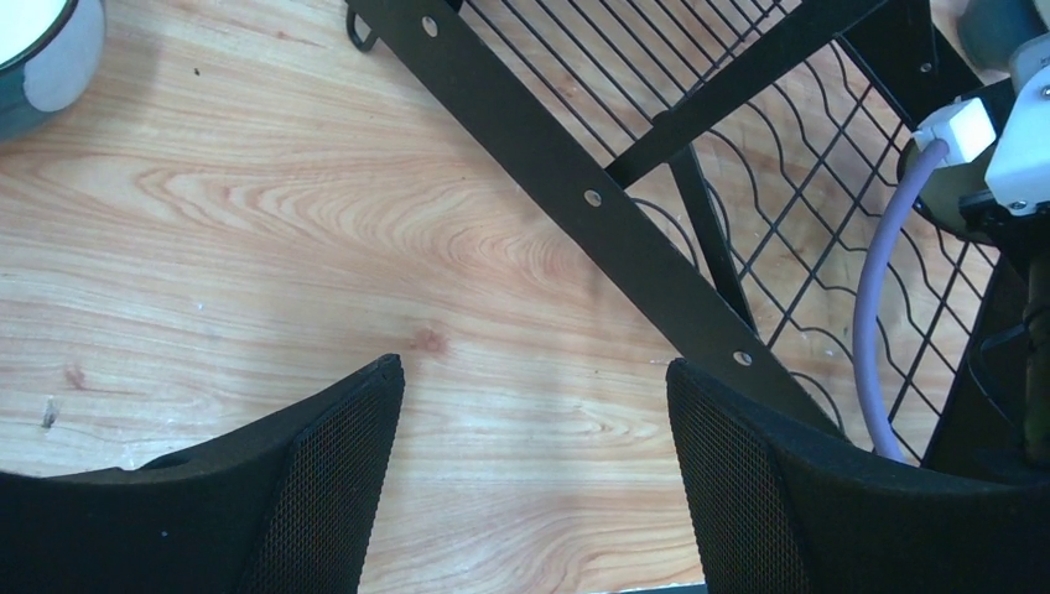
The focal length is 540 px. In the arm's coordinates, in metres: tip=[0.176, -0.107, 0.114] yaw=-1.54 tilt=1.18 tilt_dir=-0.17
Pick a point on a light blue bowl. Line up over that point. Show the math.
Light blue bowl: at (45, 74)
Spot straight below the gripper: (431, 396)
Offset right in the picture ~ -0.140 m
Offset up in the picture ~ 0.086 m
Picture right, in the arm's axes = (cos(yaw), sin(yaw)) = (cos(-1.54), sin(-1.54)) = (0.031, -1.000)
Picture up, in the arm's axes = (-sin(yaw), cos(yaw)) = (1.000, 0.031)
Move = offset right * picture right + offset up * picture up = -0.140 * (0.031, -1.000) + 0.086 * (1.000, 0.031) = (0.082, 0.143) m
Goal = tip + move = (0.176, -0.107) + (0.082, 0.143) = (0.258, 0.036) m
Length of the move = sqrt(0.082**2 + 0.143**2) = 0.165 m
Already lined up (within 0.02 m)? 0.165 >= 0.02, so no
